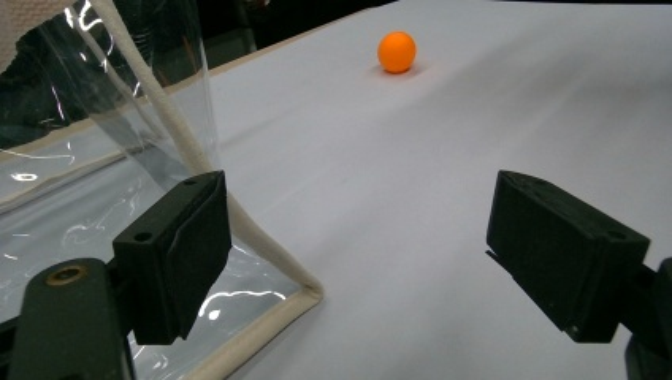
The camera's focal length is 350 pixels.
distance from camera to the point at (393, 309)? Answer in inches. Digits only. 6.3
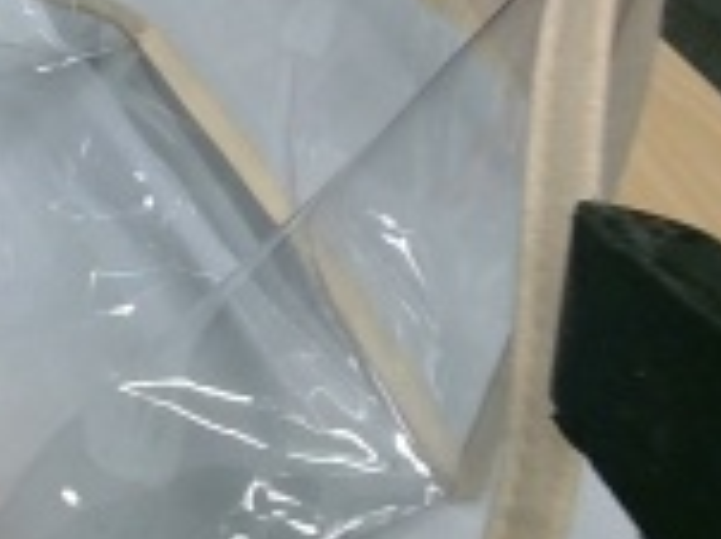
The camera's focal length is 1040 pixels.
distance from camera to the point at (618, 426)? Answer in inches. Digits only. 3.8
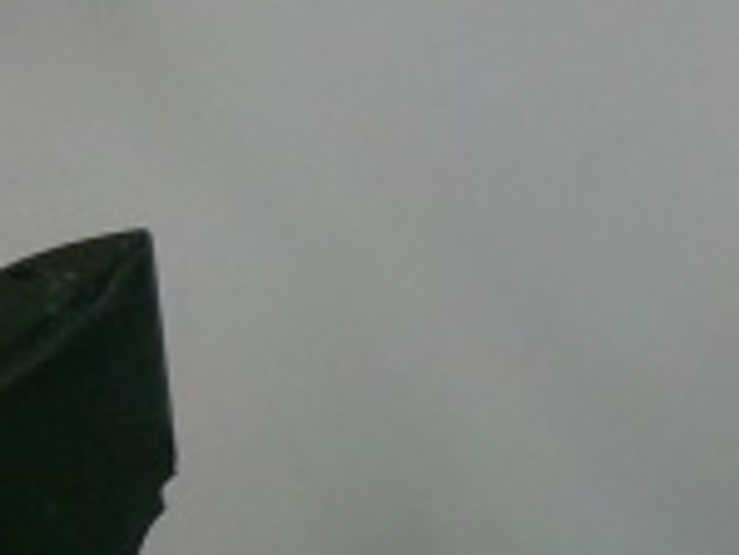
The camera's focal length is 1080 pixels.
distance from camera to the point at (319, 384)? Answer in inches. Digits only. 7.7
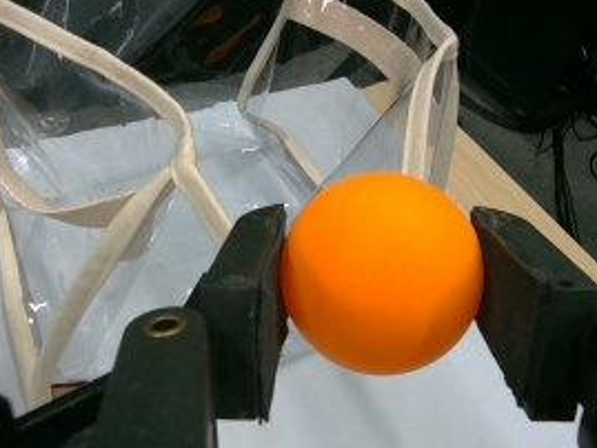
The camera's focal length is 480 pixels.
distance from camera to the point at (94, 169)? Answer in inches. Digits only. 16.4
